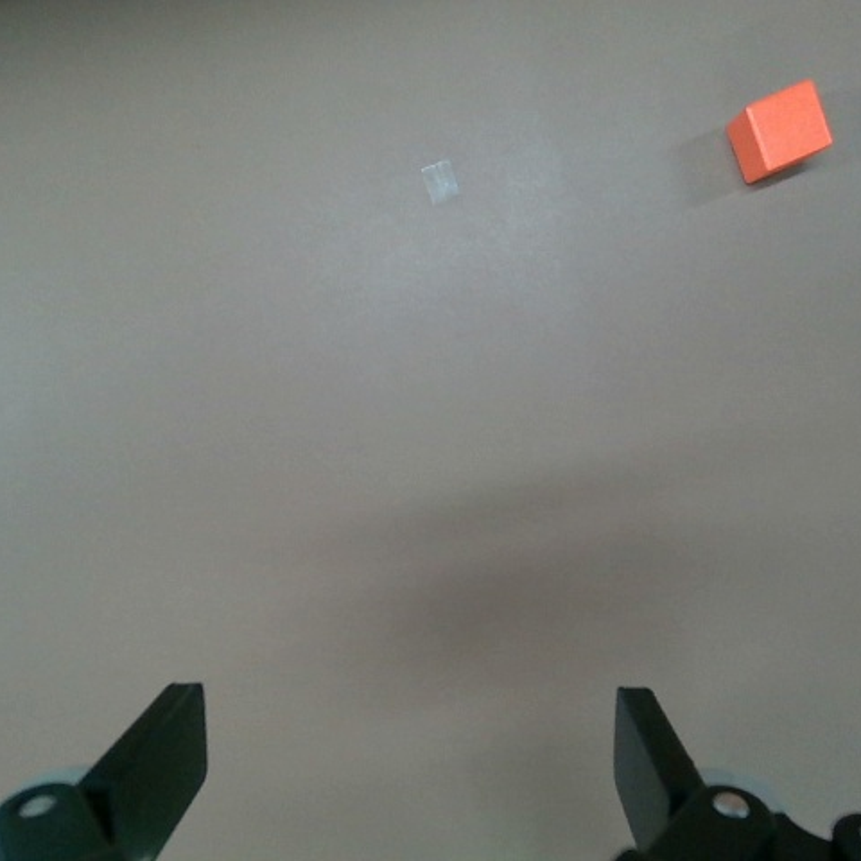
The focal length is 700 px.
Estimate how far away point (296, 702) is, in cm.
64.0
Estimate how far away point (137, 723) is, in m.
0.128
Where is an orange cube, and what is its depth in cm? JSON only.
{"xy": [781, 130], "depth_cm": 50.3}
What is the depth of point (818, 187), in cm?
54.3
